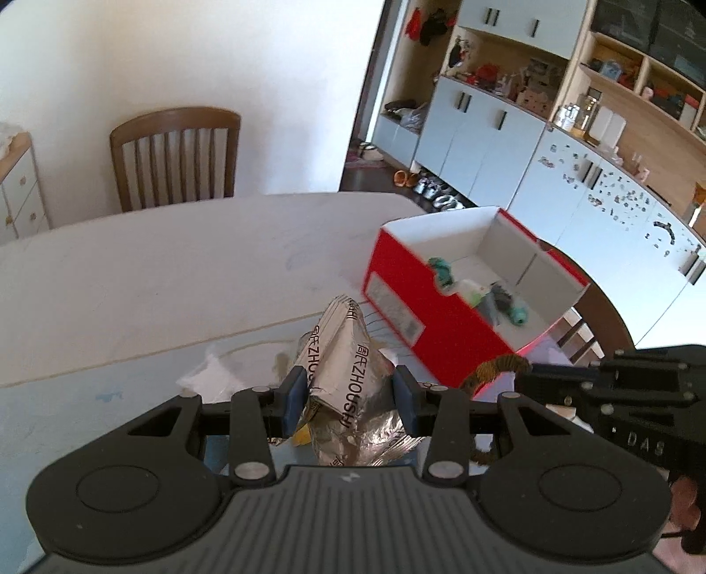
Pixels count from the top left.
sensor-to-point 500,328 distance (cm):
46
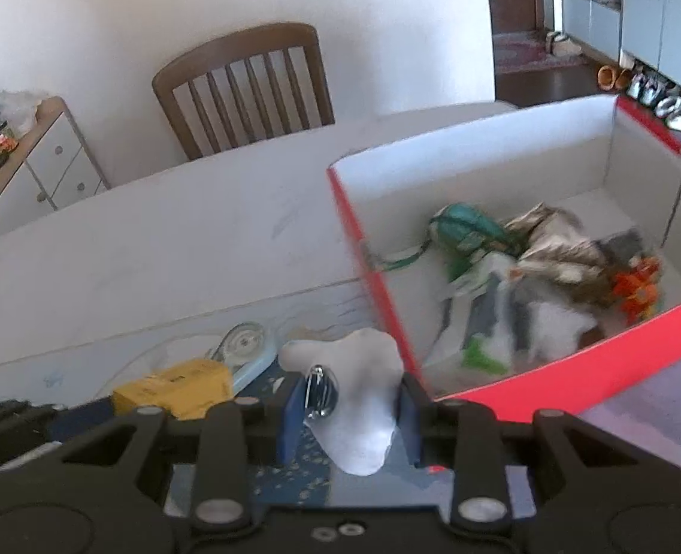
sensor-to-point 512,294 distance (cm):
28
